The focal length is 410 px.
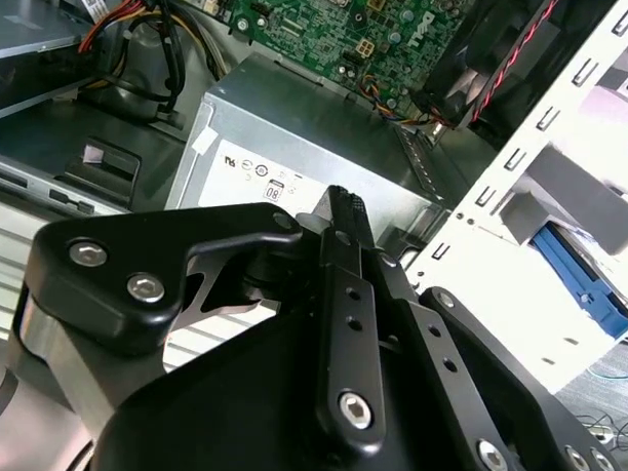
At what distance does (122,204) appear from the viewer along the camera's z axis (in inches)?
8.88

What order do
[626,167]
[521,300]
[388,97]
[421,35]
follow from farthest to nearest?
[521,300]
[626,167]
[388,97]
[421,35]

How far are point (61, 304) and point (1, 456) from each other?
0.411 m

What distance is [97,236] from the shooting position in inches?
3.12

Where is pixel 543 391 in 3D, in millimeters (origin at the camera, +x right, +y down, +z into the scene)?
(52, 36, 92)

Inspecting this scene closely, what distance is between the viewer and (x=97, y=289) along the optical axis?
6.8 centimetres

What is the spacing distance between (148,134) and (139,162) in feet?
0.487

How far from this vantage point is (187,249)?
8.7cm

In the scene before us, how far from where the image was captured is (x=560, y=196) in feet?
1.068

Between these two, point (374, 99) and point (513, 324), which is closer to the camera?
point (374, 99)

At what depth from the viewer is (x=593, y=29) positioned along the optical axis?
16.3 cm

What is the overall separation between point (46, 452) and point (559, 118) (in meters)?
0.486

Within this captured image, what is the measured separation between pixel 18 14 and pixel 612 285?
44.3cm

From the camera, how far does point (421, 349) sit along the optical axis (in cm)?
8.6

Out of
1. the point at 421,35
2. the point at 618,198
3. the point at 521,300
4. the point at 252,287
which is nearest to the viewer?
the point at 252,287

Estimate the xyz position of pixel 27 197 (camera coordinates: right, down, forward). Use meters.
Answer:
(-0.157, -0.021, 0.218)

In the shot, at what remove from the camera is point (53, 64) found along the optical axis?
26.4 cm

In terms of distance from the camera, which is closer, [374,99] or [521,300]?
[374,99]

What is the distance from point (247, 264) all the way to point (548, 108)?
155mm

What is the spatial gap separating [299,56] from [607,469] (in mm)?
309

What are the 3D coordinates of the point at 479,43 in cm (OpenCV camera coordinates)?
(8.9, -10.4, 21.9)

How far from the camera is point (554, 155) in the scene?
1.155ft

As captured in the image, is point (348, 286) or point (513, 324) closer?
point (348, 286)
